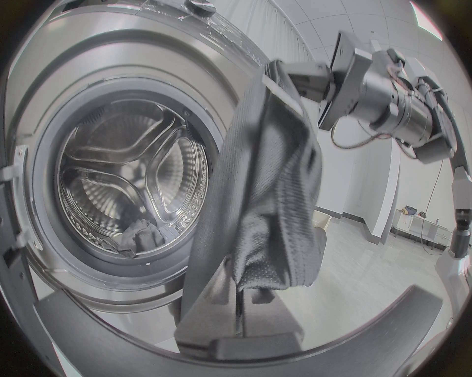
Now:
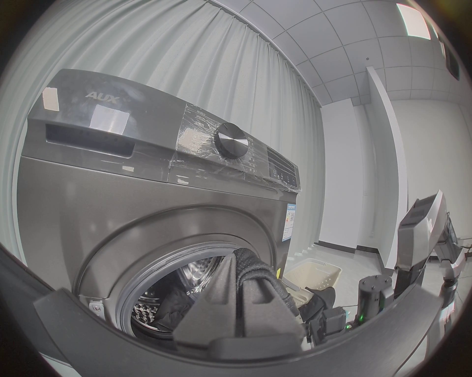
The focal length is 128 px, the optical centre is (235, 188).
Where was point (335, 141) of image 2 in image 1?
hidden
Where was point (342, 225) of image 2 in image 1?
[329, 190]
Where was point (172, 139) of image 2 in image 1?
out of view
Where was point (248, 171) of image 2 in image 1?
[216, 29]
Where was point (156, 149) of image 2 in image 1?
out of view
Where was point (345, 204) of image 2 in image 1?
[334, 168]
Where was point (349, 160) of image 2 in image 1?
[342, 126]
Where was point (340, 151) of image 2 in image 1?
hidden
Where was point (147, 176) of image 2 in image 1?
out of view
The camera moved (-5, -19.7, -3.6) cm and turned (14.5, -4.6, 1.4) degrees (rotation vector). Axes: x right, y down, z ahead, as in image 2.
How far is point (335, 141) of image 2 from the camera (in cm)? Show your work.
Match in image 1: hidden, so can't triangulate
Estimated depth ≈ 197.5 cm
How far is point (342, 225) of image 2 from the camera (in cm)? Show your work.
Match in image 1: (329, 190)
Lens distortion: too large to triangulate
Estimated depth ≈ 172.7 cm
